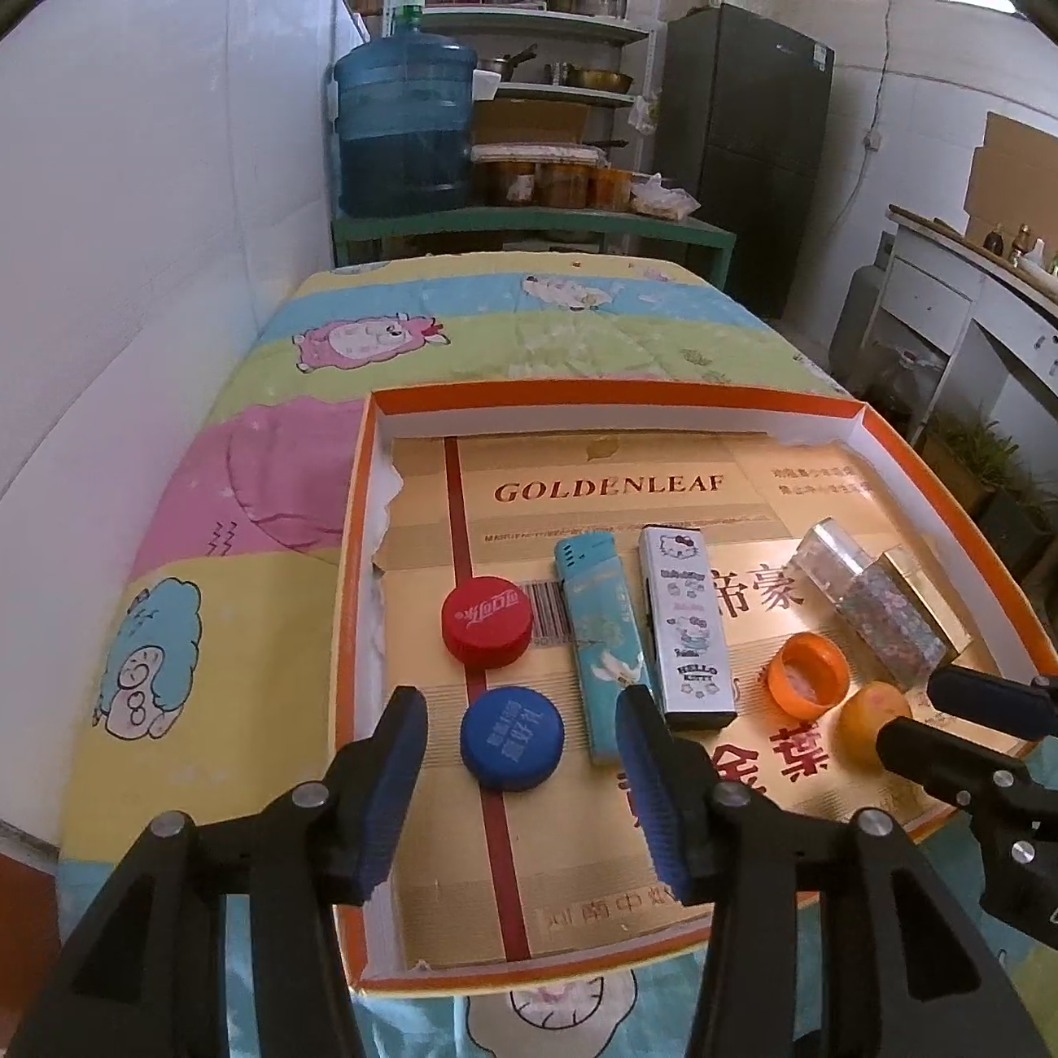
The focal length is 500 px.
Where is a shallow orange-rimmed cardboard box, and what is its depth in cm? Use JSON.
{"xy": [537, 405], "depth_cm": 23.5}
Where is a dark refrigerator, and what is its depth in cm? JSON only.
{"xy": [749, 167], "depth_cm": 132.7}
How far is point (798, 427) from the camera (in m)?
0.26
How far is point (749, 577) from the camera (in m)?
0.19
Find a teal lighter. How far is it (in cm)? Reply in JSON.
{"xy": [609, 662], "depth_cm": 14.9}
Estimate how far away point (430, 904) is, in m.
0.11
